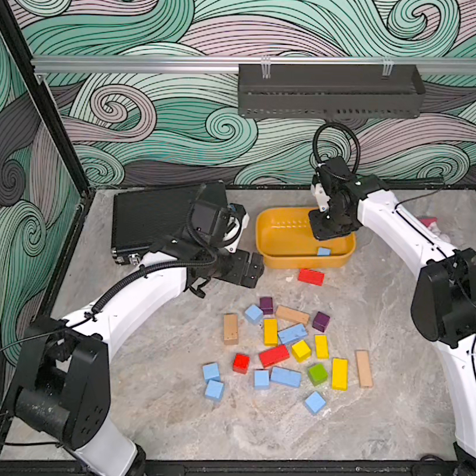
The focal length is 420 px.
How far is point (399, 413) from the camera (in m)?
0.84
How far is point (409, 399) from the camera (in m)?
0.85
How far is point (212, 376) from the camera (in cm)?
86.0
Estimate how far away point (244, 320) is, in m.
0.96
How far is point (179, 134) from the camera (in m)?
1.15
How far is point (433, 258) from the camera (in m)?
0.61
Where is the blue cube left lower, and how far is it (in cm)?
(214, 390), 84.0 cm
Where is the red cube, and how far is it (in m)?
(240, 363), 0.883 m
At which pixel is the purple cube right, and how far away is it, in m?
(321, 320), 0.947 m
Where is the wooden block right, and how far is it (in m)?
(365, 363), 0.891 m
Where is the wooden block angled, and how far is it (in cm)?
(282, 311), 97.6 cm
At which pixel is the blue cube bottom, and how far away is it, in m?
(314, 404), 0.824 m
